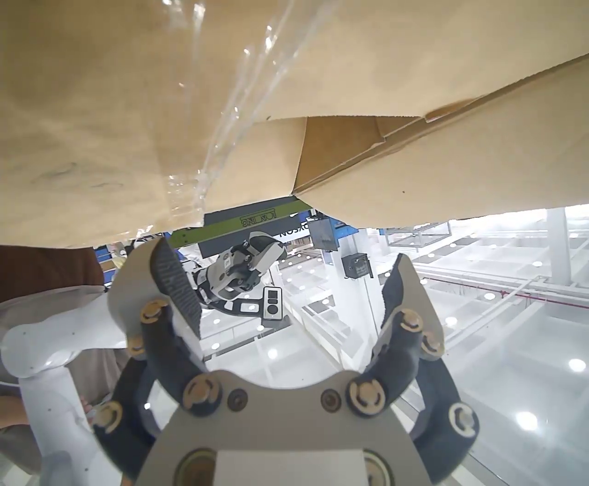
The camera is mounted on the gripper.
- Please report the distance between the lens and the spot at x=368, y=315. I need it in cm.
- approx. 576.6 cm
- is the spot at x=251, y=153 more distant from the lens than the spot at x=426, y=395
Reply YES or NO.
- YES
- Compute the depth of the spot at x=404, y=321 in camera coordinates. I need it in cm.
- approx. 7.9 cm
